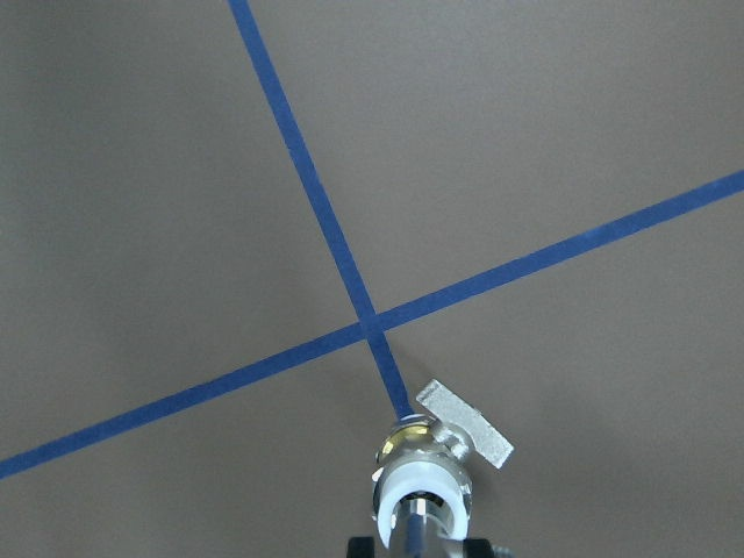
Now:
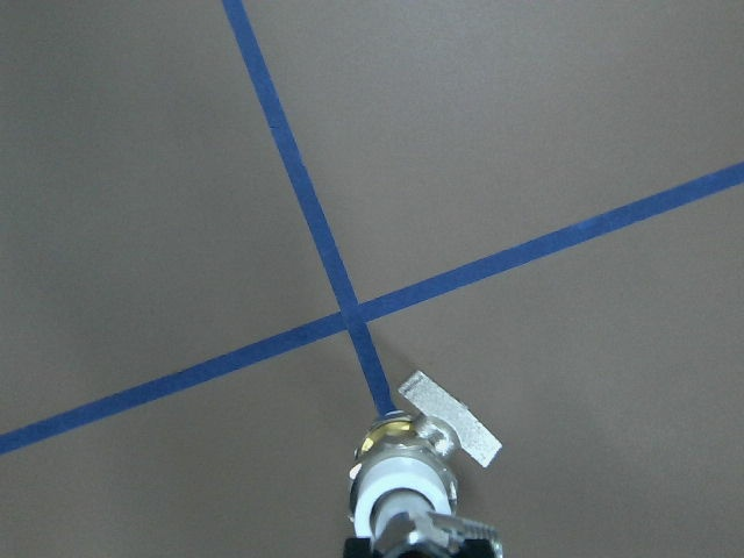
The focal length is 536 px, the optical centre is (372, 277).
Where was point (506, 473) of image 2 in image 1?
[518, 474]
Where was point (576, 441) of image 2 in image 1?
[586, 440]
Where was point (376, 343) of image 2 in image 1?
[393, 351]
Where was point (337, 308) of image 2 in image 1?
[356, 319]
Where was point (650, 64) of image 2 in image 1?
[653, 75]
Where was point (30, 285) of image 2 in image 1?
[69, 303]
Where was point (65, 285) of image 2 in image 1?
[101, 302]
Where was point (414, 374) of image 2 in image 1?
[430, 383]
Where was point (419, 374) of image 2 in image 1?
[434, 383]
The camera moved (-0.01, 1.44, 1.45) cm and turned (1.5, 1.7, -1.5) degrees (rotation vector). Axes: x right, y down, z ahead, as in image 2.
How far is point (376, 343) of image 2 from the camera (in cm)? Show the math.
Same point in image 1: (393, 351)
Lens distortion: small
Corrected for the turn = (393, 351) rotated by (-1.5, -1.7, 1.5) degrees = (375, 366)
Disparity in y = 366 - 343 = 23 px
Pixels from centre = 366 - 277 = 89 px
Depth = (focal length * move down - pixels from centre * move ahead) / disparity = (536 * 1.44 - 89 * 1.45) / 23 = (771.84 - 129.05) / 23 = 642.79 / 23 = 27.9 cm
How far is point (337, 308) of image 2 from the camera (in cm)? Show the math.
Same point in image 1: (356, 319)
Lens distortion: small
Corrected for the turn = (356, 319) rotated by (-1.5, -1.7, 1.5) degrees = (339, 333)
Disparity in y = 333 - 308 = 25 px
Pixels from centre = 333 - 277 = 56 px
Depth = (focal length * move down - pixels from centre * move ahead) / disparity = (536 * 1.44 - 56 * 1.45) / 25 = (771.84 - 81.2) / 25 = 690.64 / 25 = 27.6 cm
